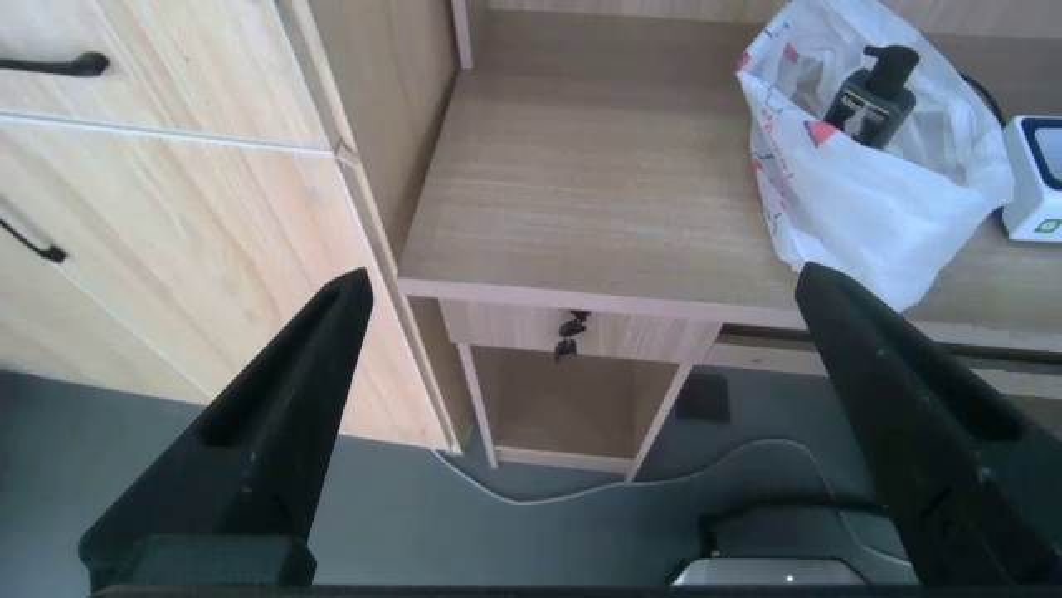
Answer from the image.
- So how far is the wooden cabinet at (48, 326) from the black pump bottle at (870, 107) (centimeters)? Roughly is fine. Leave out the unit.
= 118
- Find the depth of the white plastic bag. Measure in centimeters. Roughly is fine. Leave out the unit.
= 44
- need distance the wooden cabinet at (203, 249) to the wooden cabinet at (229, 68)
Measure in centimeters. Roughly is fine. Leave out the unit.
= 27
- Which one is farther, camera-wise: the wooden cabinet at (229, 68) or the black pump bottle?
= black pump bottle
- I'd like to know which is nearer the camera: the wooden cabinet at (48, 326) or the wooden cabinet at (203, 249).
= wooden cabinet at (203, 249)
